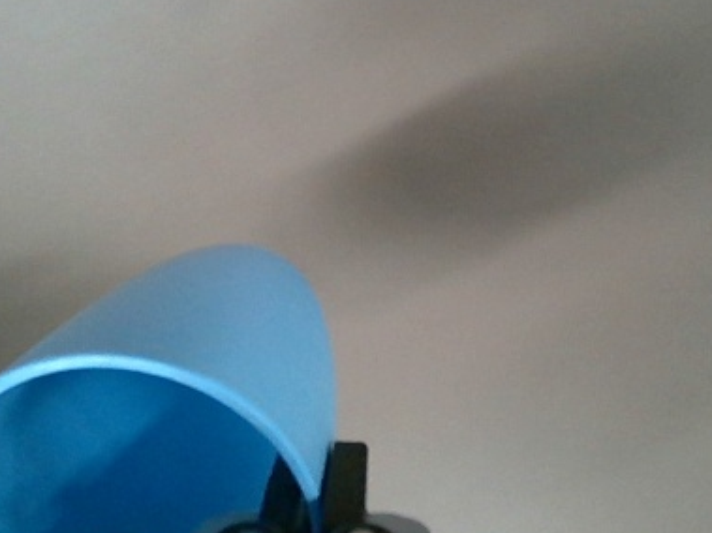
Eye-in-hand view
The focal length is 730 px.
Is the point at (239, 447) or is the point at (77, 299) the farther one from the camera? point at (77, 299)
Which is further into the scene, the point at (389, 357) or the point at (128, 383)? point at (389, 357)
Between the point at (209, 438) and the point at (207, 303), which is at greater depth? point at (209, 438)
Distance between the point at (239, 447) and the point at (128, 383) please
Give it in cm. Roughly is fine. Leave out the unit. 4
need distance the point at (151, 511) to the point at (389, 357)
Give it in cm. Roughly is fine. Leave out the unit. 22
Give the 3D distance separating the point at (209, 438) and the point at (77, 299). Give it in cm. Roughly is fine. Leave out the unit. 19
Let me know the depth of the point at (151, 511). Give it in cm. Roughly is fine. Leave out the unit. 19
